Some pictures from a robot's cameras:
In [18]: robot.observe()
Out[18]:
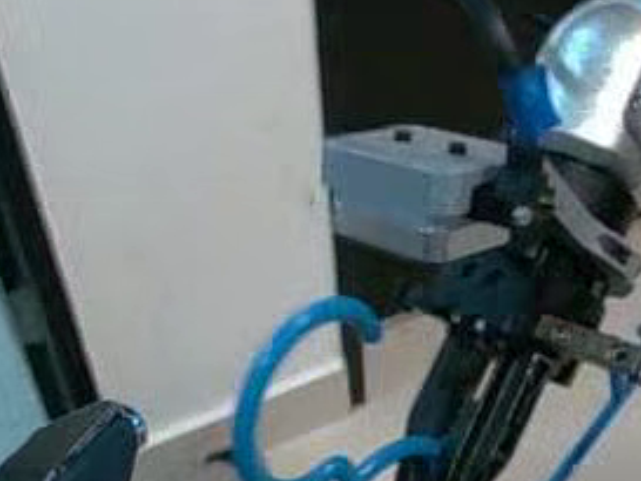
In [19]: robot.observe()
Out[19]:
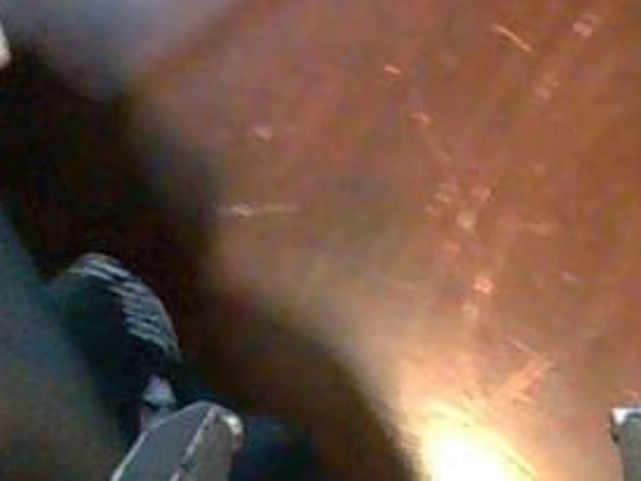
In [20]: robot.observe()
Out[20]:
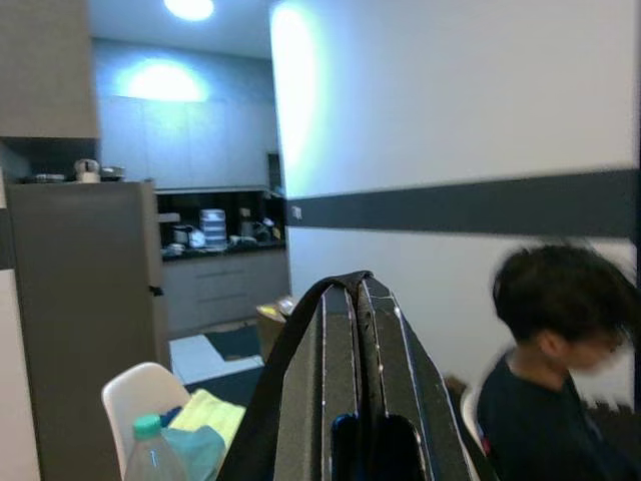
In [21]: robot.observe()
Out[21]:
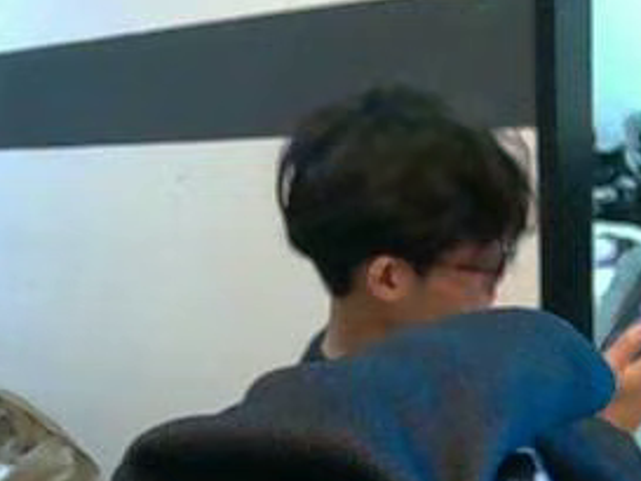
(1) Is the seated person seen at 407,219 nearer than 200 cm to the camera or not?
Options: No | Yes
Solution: Yes
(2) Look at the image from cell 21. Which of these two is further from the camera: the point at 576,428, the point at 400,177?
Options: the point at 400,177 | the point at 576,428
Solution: the point at 400,177
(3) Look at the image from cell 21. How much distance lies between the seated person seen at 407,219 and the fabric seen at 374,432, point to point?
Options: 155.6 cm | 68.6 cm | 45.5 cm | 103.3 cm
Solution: 68.6 cm
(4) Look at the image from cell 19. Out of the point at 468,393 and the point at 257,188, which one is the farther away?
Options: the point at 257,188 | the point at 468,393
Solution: the point at 257,188
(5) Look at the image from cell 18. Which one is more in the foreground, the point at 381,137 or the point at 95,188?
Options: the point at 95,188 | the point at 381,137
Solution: the point at 381,137
